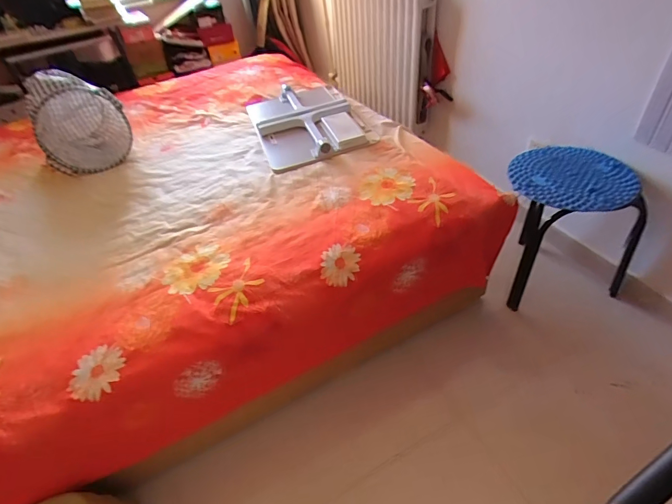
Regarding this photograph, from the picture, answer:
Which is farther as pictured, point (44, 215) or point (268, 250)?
point (44, 215)

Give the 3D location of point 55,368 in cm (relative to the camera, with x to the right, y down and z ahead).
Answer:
(-60.8, 25.2, 87.1)

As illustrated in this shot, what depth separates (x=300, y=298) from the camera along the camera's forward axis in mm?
986

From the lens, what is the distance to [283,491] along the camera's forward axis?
1.380 meters

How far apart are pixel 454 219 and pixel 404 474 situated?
70.7 centimetres

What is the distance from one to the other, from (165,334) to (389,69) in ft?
5.594

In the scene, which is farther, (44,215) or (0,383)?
(44,215)

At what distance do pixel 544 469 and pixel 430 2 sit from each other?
179.0cm

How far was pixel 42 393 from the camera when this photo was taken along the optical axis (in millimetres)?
843

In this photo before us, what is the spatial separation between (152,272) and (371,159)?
772mm

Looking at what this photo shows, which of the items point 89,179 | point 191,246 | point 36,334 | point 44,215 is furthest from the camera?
point 89,179

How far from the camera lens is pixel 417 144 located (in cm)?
149.3

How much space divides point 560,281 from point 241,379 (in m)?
1.238

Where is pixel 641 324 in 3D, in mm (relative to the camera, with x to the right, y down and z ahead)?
(988, 234, 1303)

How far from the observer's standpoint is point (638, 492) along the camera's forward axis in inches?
15.06

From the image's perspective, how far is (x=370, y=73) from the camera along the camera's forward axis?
2.286 meters

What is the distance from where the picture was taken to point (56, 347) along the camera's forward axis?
0.910 meters

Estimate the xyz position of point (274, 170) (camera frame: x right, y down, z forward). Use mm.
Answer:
(-208, -276, 1369)

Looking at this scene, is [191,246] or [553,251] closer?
[191,246]

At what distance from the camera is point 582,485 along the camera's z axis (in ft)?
3.475

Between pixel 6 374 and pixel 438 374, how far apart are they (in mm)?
1308

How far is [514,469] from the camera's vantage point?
1101mm

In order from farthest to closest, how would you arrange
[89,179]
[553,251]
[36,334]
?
[553,251] > [89,179] > [36,334]
